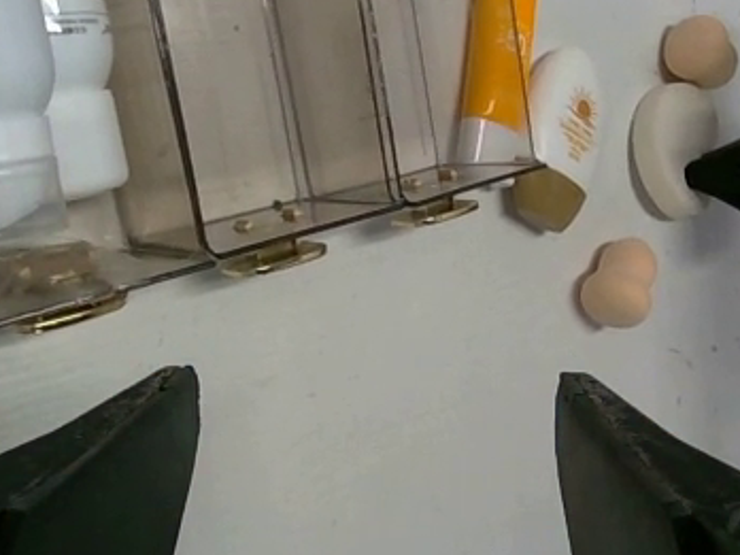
Prompt: To put the round pale puff at column 677, row 128 at the image centre by turning the camera, should the camera turn left or right?
Response: right

Prompt: If air were blown at the round pale puff at column 677, row 128 from the outside inward toward the photo's middle, which way would the round pale puff at column 677, row 128 be pushed, right or left?
Response: left

